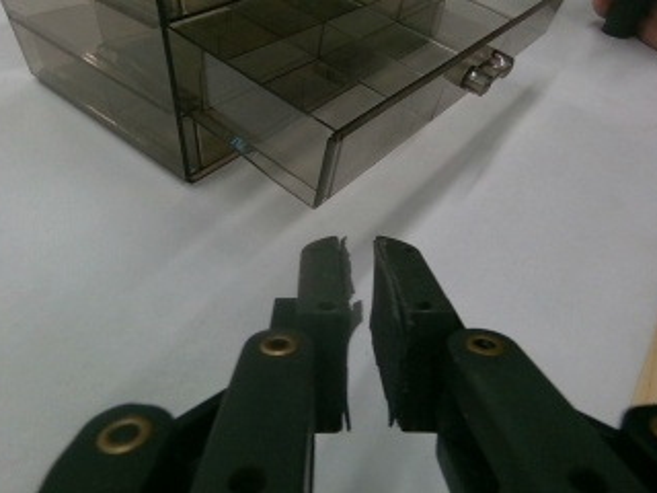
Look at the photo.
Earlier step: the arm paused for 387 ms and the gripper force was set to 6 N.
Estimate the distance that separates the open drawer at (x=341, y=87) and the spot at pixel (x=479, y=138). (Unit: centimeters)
approximately 8.6 centimeters
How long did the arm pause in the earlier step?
The arm paused for 387 ms.
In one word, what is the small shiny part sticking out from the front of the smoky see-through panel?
Knob
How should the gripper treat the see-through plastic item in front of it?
Move it slowly and with light force, since thin plastic can crack.
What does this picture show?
A dark gripper points toward a smoky, see-through plastic organizer with an open drawer on a white surface.
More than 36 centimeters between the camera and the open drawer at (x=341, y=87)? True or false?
false
